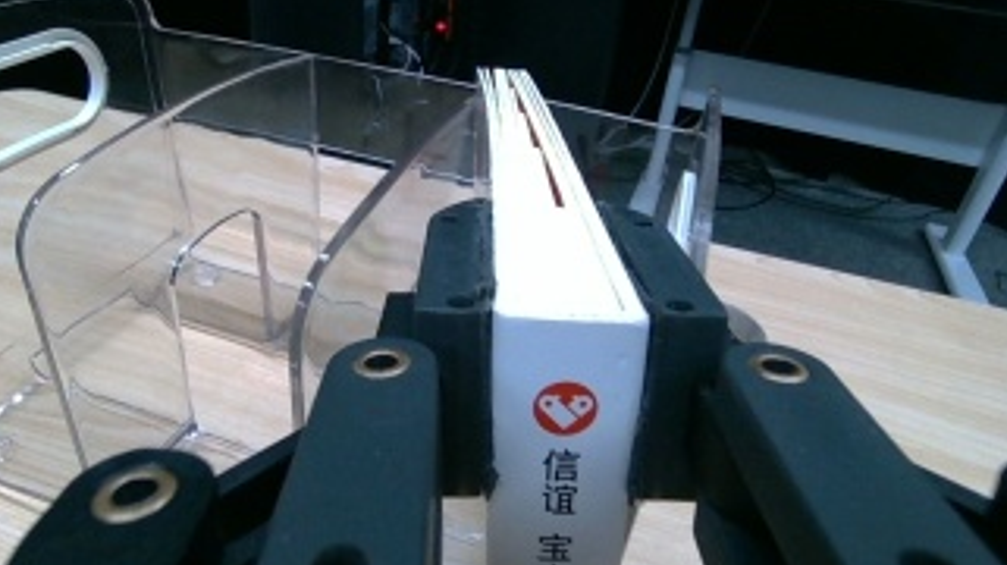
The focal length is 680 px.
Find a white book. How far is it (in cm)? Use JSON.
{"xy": [572, 321], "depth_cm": 7.4}
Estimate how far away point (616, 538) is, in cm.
8.6
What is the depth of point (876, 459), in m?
0.059
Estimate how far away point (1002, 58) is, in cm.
149.4
